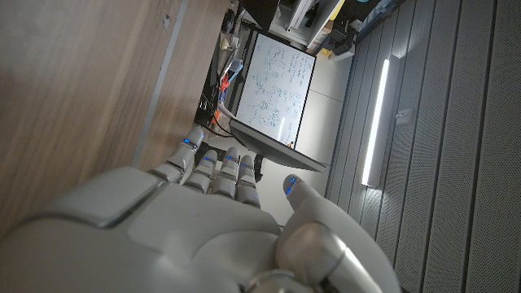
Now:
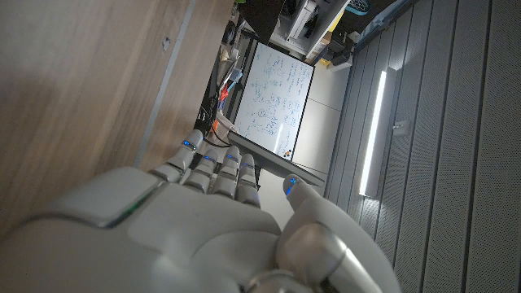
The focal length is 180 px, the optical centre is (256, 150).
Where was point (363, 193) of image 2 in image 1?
[365, 183]
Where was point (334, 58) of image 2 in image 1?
[336, 47]
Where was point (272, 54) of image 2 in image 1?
[272, 46]
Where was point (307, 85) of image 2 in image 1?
[308, 76]
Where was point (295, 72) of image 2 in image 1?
[296, 63]
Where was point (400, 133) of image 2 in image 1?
[403, 122]
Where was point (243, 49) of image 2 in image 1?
[243, 41]
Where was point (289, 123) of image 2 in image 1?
[291, 115]
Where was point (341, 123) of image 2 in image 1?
[343, 114]
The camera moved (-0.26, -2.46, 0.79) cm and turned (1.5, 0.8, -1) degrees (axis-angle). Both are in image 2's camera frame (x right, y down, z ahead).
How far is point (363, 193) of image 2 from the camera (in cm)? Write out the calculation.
Match in image 1: (365, 183)
Lens distortion: small
Without the rotation = (365, 183) rotated by (-1.5, -0.8, 1) degrees = (362, 189)
Disparity in y = 189 - 193 = -4 px, too small to triangulate
Depth by eye ≈ 167.1 cm
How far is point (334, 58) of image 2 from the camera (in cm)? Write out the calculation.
Match in image 1: (336, 47)
Lens distortion: small, but non-square pixels can throw off triangulation
Depth by eye ≈ 236.3 cm
